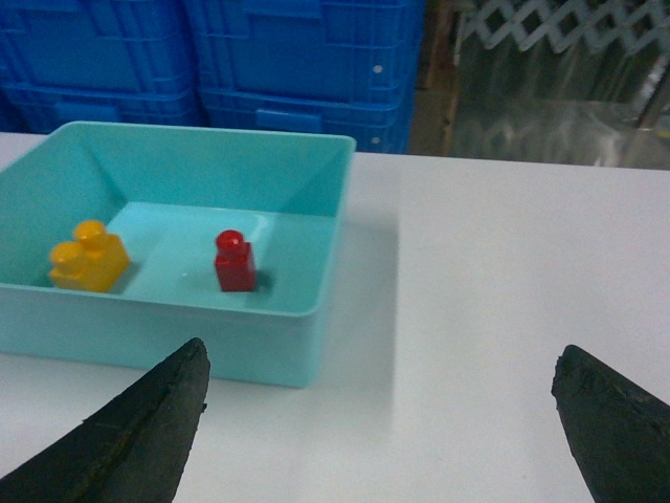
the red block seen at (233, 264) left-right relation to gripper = left
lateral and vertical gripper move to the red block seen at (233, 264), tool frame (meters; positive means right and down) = -0.106, 0.118
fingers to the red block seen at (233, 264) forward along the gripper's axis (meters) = 0.244
